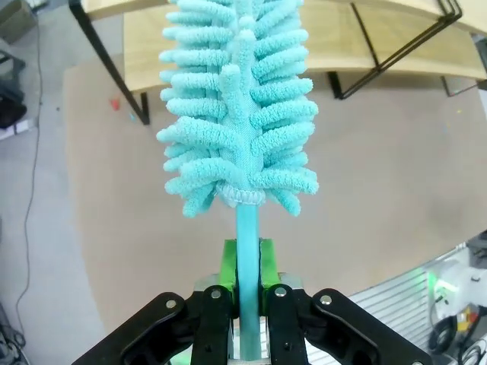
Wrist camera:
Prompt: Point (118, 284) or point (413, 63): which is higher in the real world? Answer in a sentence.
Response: It's point (413, 63).

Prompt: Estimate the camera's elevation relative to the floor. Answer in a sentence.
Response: It's 20.4 in up.

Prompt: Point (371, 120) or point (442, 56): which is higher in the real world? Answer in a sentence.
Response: Point (442, 56) is higher.

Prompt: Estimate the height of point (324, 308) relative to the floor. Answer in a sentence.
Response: Its height is 16.9 in.

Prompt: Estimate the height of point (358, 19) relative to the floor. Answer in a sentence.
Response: Its height is 6.1 in.

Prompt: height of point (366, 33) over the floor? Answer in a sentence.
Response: It's 6.2 in up.

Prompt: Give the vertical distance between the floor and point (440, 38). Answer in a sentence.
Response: It's 6.3 in up.

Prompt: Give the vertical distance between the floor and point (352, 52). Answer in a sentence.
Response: Its height is 6.2 in.

